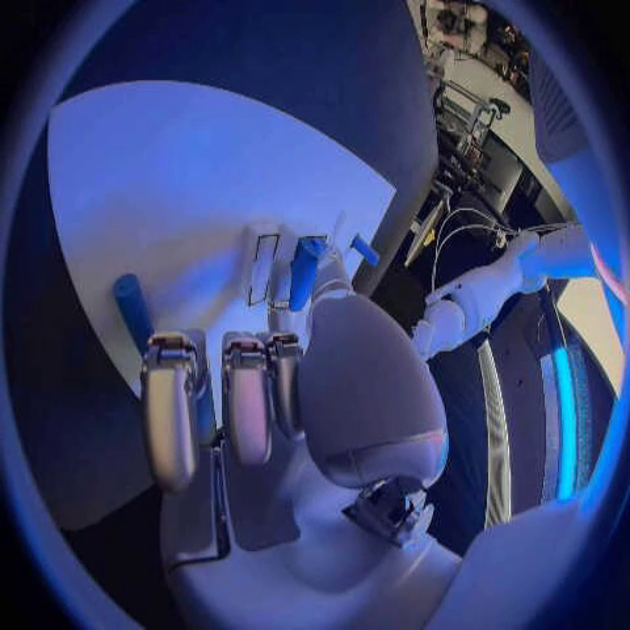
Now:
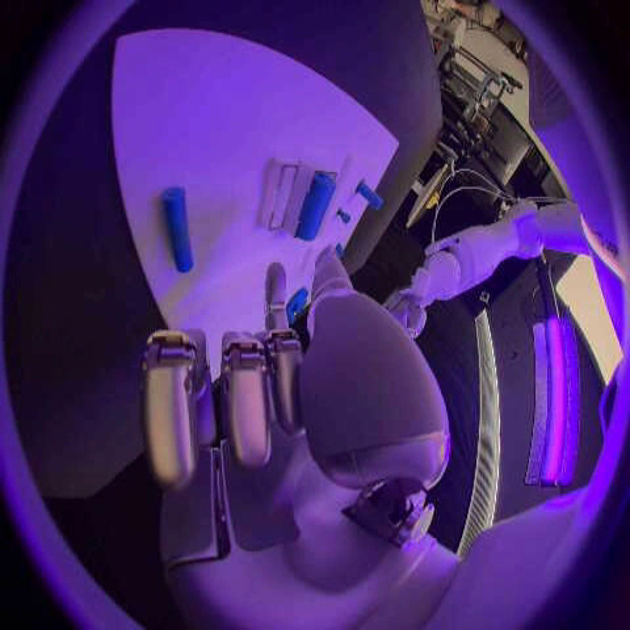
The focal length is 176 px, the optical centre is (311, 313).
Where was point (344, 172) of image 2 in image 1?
[336, 231]
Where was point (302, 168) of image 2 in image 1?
[284, 236]
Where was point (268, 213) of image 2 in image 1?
[247, 288]
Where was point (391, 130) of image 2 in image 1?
[387, 177]
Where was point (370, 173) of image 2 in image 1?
[365, 227]
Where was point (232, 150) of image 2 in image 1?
[195, 224]
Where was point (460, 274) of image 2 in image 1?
[463, 323]
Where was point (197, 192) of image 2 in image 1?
[158, 275]
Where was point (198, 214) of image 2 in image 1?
[163, 298]
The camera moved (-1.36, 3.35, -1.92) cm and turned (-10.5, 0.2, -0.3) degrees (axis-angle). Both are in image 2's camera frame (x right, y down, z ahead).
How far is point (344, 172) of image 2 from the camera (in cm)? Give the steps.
In image 1: (336, 231)
Lens distortion: too large to triangulate
Estimated depth ≈ 20.5 cm
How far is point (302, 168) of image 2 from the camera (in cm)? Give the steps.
In image 1: (284, 236)
Lens distortion: too large to triangulate
Estimated depth ≈ 13.6 cm
